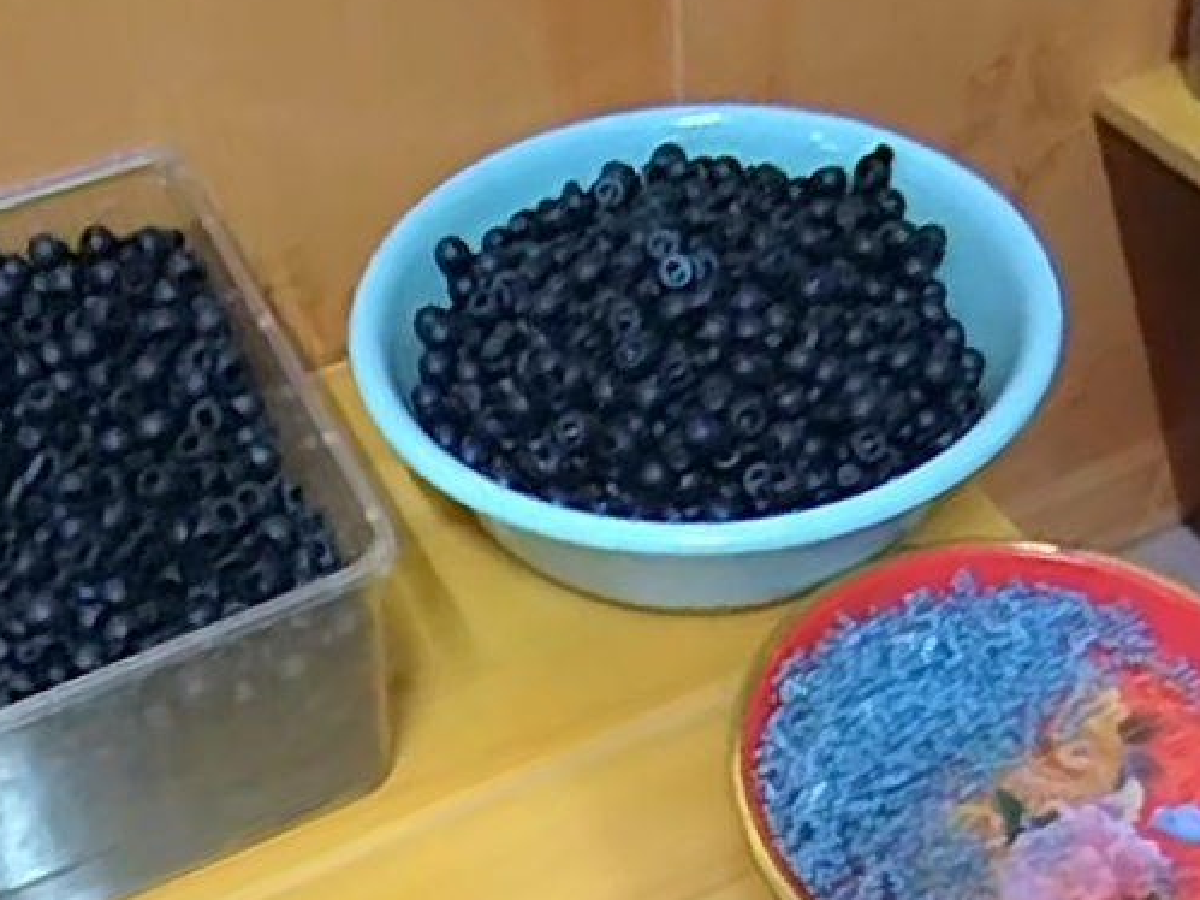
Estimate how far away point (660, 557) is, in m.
0.633
